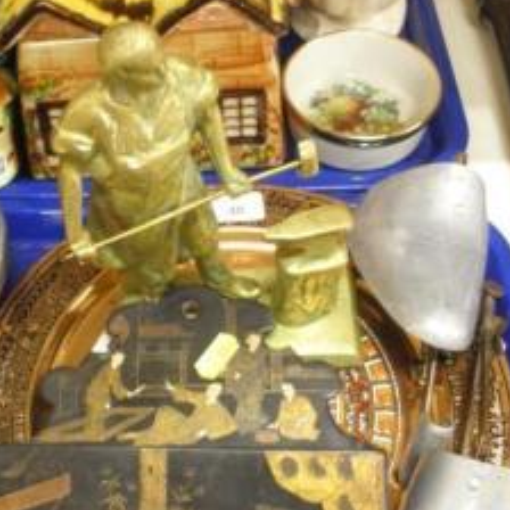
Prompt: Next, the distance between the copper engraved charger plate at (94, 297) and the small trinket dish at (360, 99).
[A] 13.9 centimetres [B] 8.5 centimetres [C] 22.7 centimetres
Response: [C] 22.7 centimetres

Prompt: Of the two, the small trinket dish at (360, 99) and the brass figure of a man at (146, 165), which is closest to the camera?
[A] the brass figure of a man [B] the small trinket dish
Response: [A] the brass figure of a man

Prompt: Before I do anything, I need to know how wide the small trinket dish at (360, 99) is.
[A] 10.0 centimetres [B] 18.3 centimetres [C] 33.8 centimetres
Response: [A] 10.0 centimetres

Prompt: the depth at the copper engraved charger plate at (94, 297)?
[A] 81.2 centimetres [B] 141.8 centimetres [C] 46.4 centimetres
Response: [A] 81.2 centimetres

